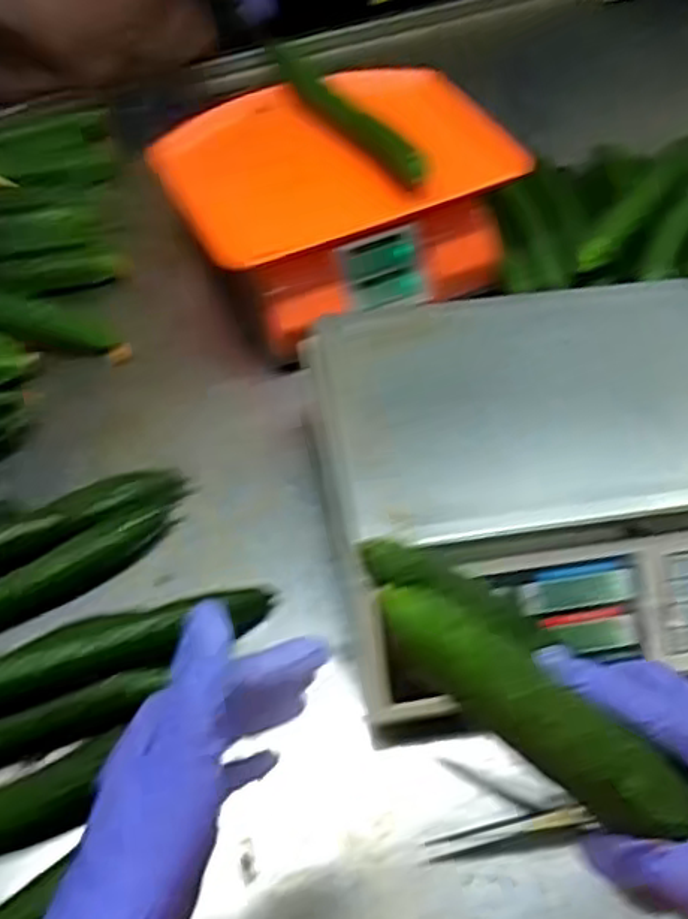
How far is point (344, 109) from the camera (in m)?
0.798
